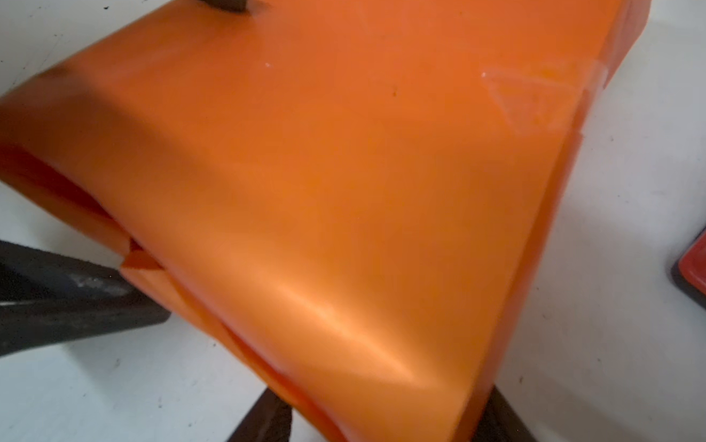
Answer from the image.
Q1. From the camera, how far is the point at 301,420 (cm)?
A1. 11.9

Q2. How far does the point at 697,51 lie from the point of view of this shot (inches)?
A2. 7.5

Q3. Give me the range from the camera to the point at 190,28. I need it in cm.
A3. 11.2

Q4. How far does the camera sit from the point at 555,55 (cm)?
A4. 8.8

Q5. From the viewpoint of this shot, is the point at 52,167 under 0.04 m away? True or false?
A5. False.

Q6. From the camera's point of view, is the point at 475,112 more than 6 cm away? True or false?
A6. True.

